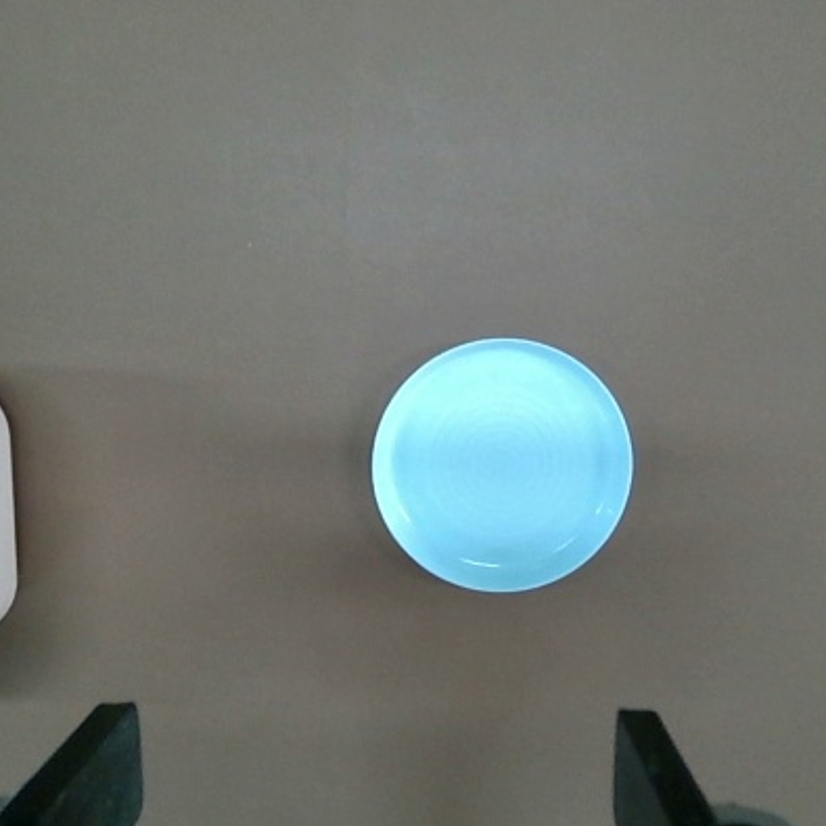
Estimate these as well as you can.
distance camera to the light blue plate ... 23.1 inches
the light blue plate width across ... 7.2 inches
